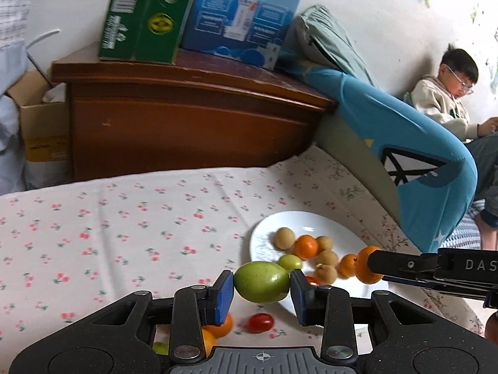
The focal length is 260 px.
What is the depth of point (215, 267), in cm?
29.0
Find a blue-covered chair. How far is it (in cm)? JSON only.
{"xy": [413, 153], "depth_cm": 32.8}
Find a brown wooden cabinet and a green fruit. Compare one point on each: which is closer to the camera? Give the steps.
Brown wooden cabinet: at (193, 122), depth ≈ 39.0 cm
Green fruit: at (262, 281), depth ≈ 14.1 cm
Compare the depths: 14.1 < 39.0
Closer to the camera: green fruit
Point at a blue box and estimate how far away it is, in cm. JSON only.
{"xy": [246, 17], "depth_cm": 47.2}
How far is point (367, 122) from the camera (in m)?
0.40
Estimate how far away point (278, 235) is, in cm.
33.4
